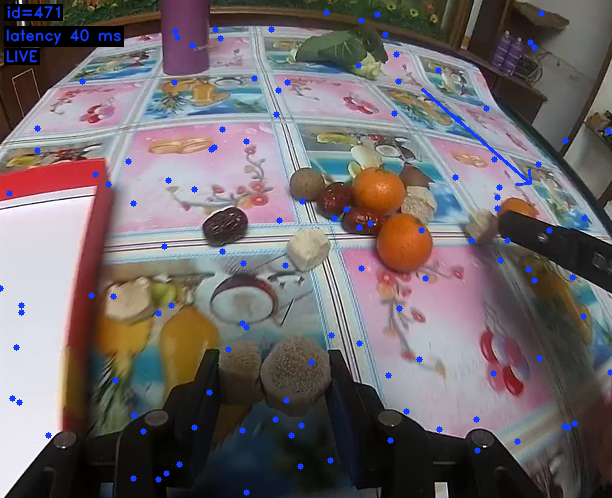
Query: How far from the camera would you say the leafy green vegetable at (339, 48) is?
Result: 403 mm.
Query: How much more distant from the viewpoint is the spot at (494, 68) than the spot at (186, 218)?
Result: 952 mm.
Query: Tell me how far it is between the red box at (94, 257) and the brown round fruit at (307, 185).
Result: 134 mm.
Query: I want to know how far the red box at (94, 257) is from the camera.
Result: 143 mm.
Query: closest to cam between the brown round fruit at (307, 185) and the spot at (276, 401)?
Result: The spot at (276, 401).
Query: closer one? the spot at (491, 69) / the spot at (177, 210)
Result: The spot at (177, 210).
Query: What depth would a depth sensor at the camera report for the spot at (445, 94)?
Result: 466 mm.
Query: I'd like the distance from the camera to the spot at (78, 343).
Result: 106 mm.
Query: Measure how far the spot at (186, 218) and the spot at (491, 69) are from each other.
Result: 1579 mm.
